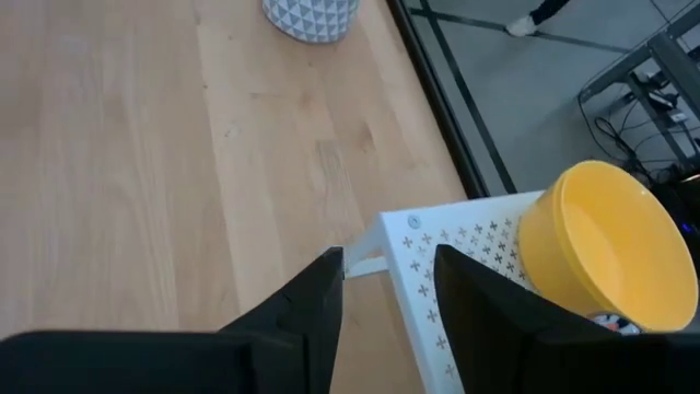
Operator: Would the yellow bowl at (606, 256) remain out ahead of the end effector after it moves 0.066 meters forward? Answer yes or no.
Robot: Yes
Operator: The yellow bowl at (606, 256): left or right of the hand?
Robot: I'd say right.
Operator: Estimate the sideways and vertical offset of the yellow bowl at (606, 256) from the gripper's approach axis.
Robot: It's 0.194 meters to the right and 0.087 meters down.
